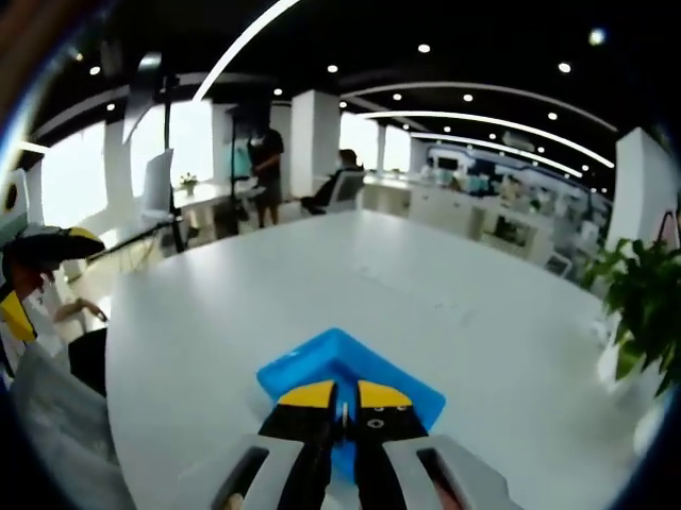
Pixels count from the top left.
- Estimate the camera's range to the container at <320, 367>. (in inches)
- 11.2 inches
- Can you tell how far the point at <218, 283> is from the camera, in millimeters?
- 463 millimeters
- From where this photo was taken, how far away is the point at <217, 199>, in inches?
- 65.8 inches
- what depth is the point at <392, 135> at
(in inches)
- 199.7 inches
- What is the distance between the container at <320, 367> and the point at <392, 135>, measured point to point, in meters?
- 6.191 meters
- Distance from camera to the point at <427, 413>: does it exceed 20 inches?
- no
